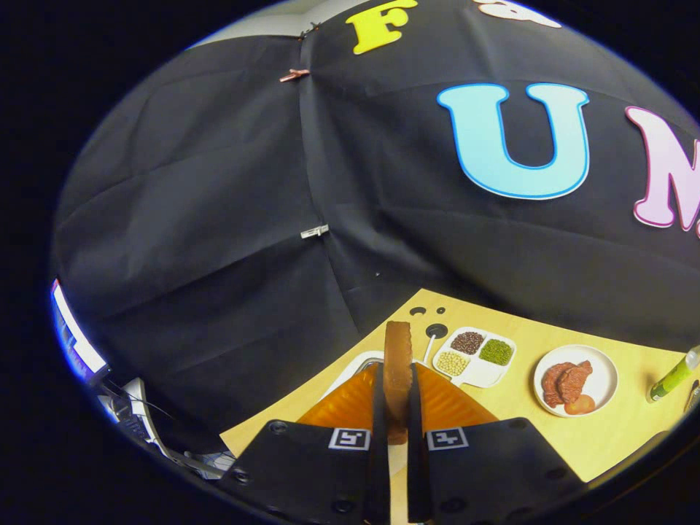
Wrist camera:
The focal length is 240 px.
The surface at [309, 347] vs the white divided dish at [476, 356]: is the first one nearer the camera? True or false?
false
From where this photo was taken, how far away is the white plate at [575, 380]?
about 22.6 centimeters
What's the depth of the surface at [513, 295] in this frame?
about 50.2 centimeters
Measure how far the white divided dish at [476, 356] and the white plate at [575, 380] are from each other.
about 22.2 centimeters
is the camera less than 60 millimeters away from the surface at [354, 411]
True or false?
false
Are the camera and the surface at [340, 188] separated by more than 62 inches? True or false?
false
